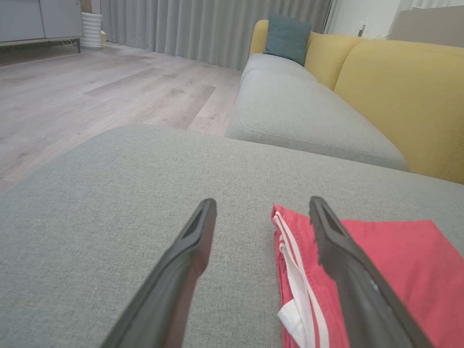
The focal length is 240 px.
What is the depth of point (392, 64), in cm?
98.3
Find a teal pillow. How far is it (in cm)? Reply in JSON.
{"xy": [288, 30], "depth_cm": 243.7}
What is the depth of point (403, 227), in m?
0.279
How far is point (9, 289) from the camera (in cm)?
17.3
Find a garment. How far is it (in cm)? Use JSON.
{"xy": [432, 279], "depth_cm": 21.8}
